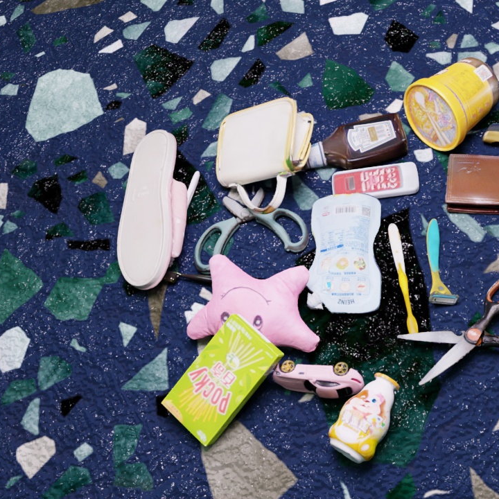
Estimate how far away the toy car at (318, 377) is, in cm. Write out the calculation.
Edges: (272, 378), (363, 381)
Real span parallel to the image plane ~ 11.9 cm
Apparent span = sqrt((363 - 272)**2 + (381 - 378)**2) = 91 px
Focal length ~ 640 px
Distance = focal length * real span / apparent span = 640 * 11.9 / 91 = 83.7 cm
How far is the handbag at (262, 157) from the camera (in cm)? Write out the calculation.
Edges: (266, 102), (265, 214)
Real span parallel to the image plane ~ 17.6 cm
Apparent span = sqrt((266 - 265)**2 + (214 - 102)**2) = 112 px
Distance = focal length * real span / apparent span = 640 * 17.6 / 112 = 100.6 cm
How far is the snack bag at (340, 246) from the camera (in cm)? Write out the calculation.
Edges: (344, 194), (343, 313)
Real span parallel to the image plane ~ 17.6 cm
Apparent span = sqrt((344 - 343)**2 + (313 - 194)**2) = 119 px
Distance = focal length * real span / apparent span = 640 * 17.6 / 119 = 94.7 cm
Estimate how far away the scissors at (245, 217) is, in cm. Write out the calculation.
Edges: (194, 250), (307, 226)
Real span parallel to the image plane ~ 17.8 cm
Apparent span = sqrt((307 - 194)**2 + (250 - 226)**2) = 116 px
Distance = focal length * real span / apparent span = 640 * 17.8 / 116 = 98.2 cm
